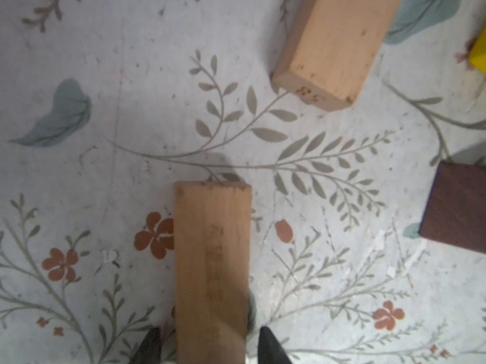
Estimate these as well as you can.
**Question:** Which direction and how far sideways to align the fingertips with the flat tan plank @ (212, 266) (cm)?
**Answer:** 0.2 cm right

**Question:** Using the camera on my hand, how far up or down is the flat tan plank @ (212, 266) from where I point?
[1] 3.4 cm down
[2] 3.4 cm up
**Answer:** 2

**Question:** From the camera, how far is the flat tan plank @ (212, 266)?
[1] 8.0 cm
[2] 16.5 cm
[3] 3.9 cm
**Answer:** 1

